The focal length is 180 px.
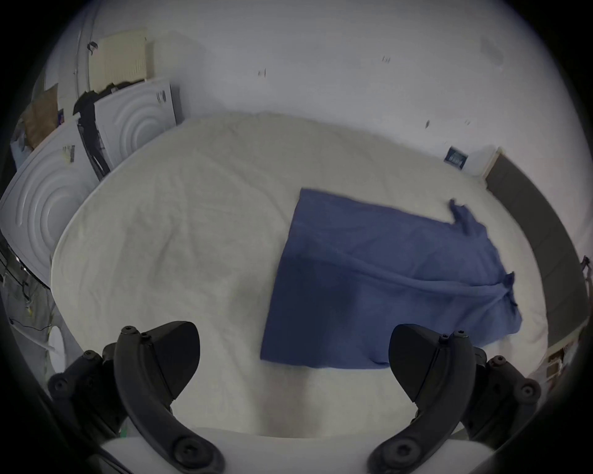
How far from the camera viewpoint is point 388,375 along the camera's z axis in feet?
0.524

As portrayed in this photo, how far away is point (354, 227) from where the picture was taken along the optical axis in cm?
30.2

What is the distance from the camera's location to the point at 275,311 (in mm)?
206

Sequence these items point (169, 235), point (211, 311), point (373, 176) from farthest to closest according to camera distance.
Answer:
point (373, 176), point (169, 235), point (211, 311)

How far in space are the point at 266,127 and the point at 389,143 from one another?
0.593 m

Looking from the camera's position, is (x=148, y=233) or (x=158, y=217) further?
(x=158, y=217)

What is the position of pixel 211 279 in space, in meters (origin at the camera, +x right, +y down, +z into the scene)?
(-0.119, 0.058, 0.222)

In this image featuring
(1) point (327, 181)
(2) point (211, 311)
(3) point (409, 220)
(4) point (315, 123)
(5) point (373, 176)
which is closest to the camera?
(2) point (211, 311)

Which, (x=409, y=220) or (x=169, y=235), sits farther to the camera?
(x=409, y=220)

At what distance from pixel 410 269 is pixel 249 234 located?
27.6 centimetres

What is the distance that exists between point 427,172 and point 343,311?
2.254 feet

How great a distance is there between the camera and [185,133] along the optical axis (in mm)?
566

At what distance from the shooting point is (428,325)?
198mm

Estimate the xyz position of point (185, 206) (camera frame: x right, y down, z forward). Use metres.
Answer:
(-0.220, -0.061, 0.300)

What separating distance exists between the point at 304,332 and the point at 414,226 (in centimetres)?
31.1

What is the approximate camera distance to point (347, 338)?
0.190m

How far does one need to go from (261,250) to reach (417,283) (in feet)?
0.851

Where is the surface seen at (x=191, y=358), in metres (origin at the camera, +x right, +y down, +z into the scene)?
(-0.051, 0.059, 0.062)

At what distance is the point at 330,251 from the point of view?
265mm

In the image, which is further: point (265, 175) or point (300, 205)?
point (265, 175)

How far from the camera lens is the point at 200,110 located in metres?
0.871

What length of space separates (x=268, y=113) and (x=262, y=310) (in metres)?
0.980

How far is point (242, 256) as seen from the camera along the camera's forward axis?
0.816ft
